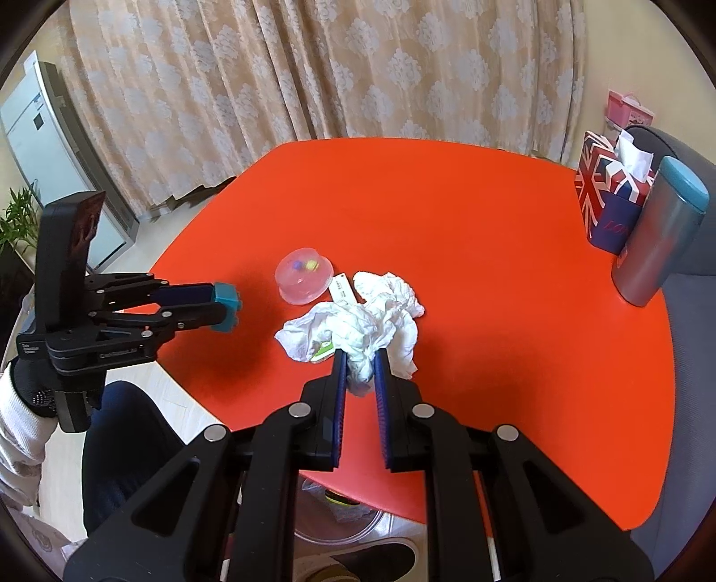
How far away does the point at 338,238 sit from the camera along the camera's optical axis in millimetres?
321

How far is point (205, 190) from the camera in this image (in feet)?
5.39

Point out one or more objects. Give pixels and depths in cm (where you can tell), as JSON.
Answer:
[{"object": "crumpled white tissue", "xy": [358, 340], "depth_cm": 11.5}, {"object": "clear bin", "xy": [339, 524]}]

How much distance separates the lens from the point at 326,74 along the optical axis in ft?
2.84

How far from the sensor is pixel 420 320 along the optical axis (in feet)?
0.77

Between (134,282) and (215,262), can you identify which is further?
(215,262)

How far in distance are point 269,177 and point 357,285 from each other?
1.137 feet

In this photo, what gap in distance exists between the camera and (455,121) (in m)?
0.96

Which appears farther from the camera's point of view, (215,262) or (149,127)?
(149,127)

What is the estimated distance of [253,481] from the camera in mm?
50

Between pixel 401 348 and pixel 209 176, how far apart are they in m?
1.61

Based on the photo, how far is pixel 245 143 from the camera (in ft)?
3.70

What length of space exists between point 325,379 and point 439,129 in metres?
1.24

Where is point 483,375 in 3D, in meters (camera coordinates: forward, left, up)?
(0.194, -0.099, -0.068)

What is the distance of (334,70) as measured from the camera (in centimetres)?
80.6

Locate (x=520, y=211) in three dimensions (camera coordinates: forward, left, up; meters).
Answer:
(0.298, -0.207, 0.101)

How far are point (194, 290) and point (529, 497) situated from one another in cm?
24.6

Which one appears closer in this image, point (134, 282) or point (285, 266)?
point (134, 282)
